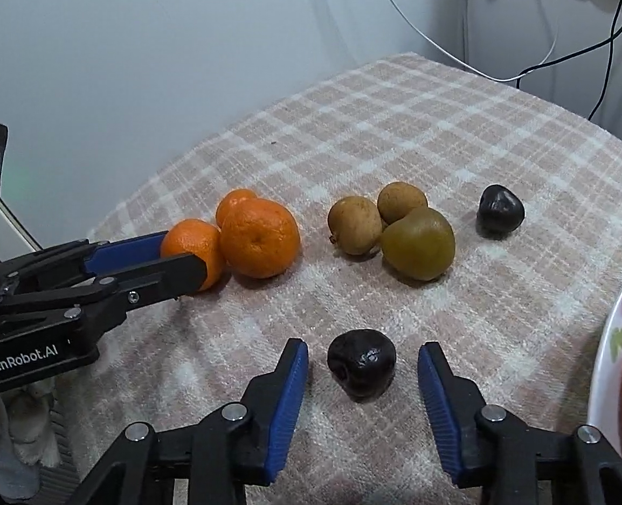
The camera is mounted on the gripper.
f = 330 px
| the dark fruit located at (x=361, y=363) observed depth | 110 mm |
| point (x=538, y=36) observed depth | 293 mm |
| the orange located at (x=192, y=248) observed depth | 155 mm |
